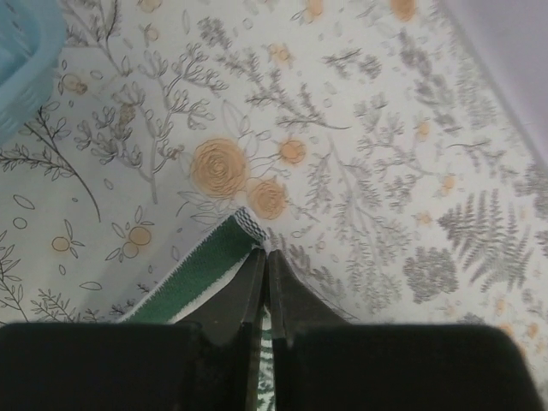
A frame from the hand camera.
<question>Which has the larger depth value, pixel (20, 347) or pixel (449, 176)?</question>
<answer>pixel (449, 176)</answer>
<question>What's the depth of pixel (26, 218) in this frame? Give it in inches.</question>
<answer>7.7 inches</answer>
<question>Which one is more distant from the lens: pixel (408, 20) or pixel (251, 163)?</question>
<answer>pixel (408, 20)</answer>
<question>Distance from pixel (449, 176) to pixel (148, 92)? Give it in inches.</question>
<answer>10.7 inches</answer>
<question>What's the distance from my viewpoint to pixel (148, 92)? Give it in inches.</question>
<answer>8.7 inches</answer>
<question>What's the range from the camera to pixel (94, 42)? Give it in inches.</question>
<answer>8.1 inches</answer>
